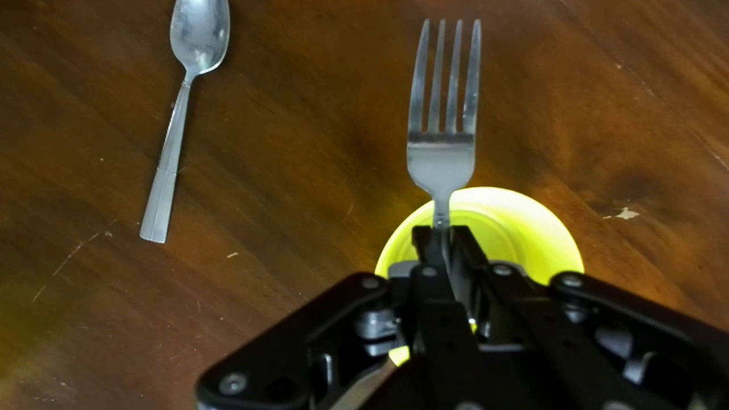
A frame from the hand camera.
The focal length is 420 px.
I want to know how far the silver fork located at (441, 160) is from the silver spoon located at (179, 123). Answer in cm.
Roughly 16.8 cm.
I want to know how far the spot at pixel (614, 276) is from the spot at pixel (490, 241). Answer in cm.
Roughly 9.2 cm.
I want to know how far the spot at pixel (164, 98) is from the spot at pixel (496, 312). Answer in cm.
Roughly 23.0 cm.
